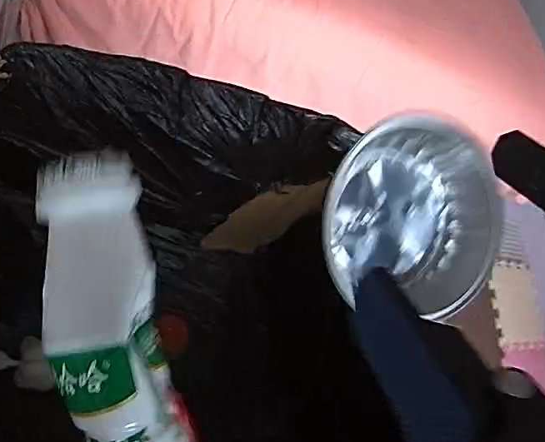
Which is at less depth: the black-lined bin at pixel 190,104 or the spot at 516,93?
The black-lined bin at pixel 190,104

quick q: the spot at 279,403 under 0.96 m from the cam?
Yes

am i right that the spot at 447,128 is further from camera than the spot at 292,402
No

